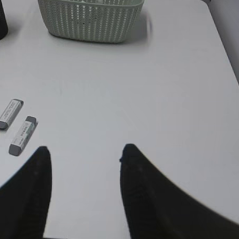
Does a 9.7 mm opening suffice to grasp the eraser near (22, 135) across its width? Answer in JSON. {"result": false}
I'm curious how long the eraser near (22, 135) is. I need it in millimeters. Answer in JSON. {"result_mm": 63}
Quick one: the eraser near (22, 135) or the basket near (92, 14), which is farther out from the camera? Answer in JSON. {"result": "basket"}
